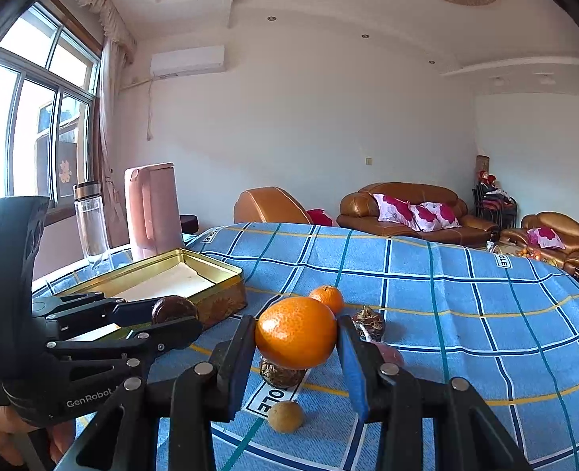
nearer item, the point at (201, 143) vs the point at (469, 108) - the point at (201, 143)
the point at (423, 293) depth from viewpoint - 0.32 m
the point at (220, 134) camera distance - 2.35 m
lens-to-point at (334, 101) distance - 2.55 m
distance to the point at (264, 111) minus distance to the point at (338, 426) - 2.25 m
